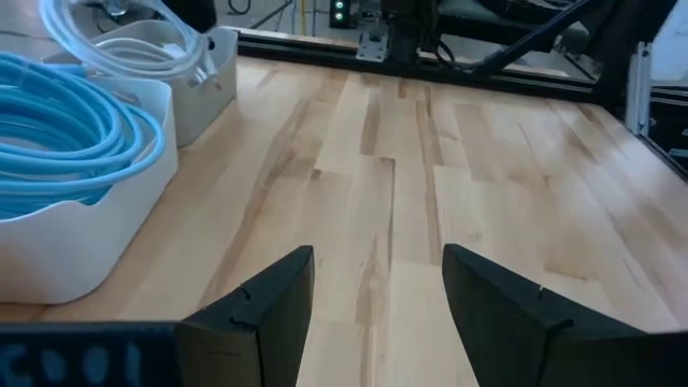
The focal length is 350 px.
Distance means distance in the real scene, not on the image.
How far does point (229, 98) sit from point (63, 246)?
301 millimetres

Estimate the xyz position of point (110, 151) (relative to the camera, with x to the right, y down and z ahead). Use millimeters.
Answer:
(-172, -35, 251)

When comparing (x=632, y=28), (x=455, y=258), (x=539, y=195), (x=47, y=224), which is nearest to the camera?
(x=455, y=258)

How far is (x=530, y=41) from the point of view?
22.53 inches

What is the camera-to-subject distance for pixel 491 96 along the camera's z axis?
0.586m

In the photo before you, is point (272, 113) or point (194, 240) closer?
point (194, 240)

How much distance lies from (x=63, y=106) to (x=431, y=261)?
323 millimetres

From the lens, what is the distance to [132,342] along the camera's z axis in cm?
3.5

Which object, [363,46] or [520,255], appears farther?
[363,46]

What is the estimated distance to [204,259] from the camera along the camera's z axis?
262 millimetres

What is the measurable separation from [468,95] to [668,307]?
0.408m

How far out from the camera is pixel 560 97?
1.977 ft

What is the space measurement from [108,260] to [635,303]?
39.1 cm

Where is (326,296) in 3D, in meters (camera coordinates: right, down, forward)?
(-0.015, 0.069, 0.247)

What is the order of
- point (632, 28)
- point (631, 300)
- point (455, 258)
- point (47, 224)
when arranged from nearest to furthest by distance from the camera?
point (455, 258)
point (47, 224)
point (631, 300)
point (632, 28)

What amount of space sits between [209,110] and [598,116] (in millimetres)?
591

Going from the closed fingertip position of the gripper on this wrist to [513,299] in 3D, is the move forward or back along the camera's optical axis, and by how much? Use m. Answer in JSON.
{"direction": "back", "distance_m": 0.041}

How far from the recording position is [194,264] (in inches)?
10.10

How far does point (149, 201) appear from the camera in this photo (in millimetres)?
290

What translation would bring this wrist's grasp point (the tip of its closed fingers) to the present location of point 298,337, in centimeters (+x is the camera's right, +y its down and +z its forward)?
(-2.2, 1.6, -2.1)

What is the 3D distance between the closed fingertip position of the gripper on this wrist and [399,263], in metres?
0.173

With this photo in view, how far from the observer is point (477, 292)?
0.269 ft

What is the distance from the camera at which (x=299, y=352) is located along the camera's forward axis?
0.297 ft

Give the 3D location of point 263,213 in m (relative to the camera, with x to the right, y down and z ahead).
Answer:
(-0.073, 0.013, 0.308)

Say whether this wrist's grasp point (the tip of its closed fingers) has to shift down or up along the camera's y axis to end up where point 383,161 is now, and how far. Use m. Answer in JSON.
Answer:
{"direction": "up", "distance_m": 0.061}

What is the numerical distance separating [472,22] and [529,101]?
0.354 metres

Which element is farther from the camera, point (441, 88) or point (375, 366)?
point (441, 88)
